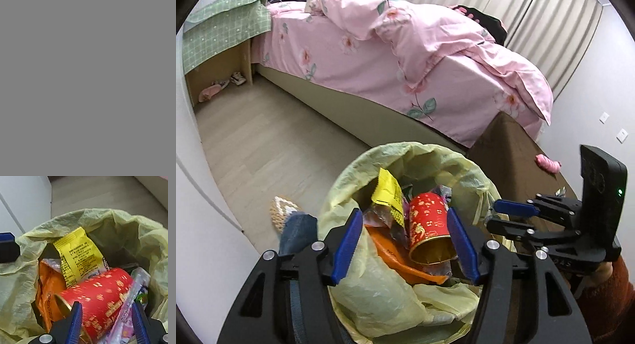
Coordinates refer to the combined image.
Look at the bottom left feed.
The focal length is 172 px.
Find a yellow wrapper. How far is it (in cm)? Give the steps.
Pixel: (78, 254)
Edge pixels: (60, 264), (96, 246)
Apparent span = √((96 - 60)² + (264 - 246)²) = 40 px
Real span ≈ 5.3 cm
Distance = focal length × real span / apparent span = 172 × 5.3 / 40 = 22.8 cm
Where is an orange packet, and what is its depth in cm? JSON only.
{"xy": [48, 296], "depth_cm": 21.3}
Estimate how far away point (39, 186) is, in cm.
102.3
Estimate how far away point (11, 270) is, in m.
0.194
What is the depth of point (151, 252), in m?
0.189
